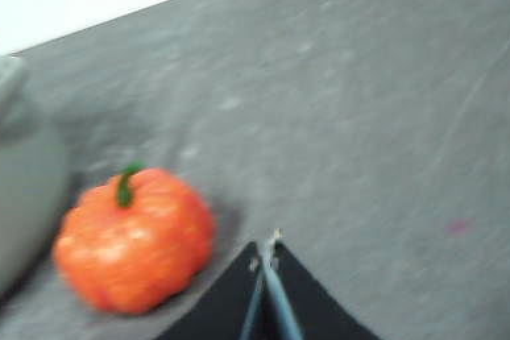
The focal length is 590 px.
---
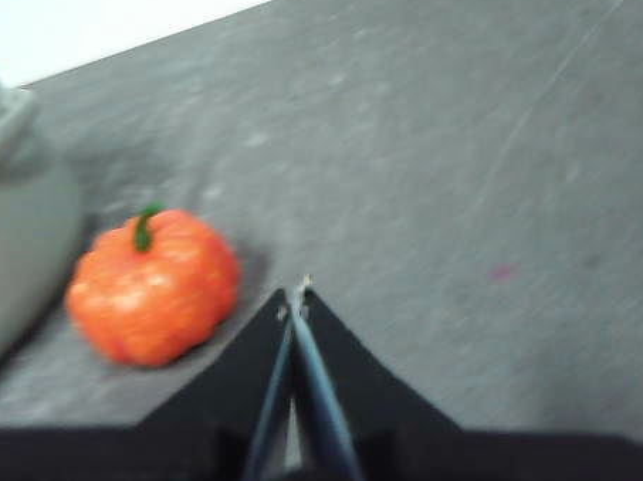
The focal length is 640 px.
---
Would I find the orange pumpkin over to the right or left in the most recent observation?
Left

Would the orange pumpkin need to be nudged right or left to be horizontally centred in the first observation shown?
Right

